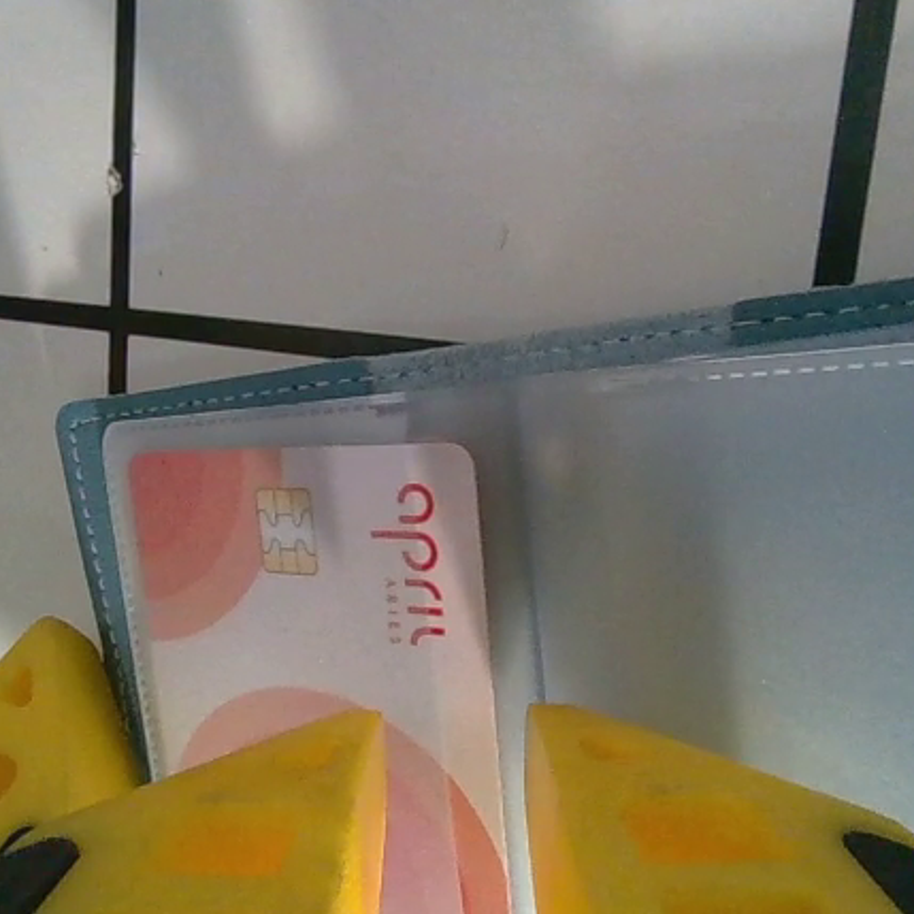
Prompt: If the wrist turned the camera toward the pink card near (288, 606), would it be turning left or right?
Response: left

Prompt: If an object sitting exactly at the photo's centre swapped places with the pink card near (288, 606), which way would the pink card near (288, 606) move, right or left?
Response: right

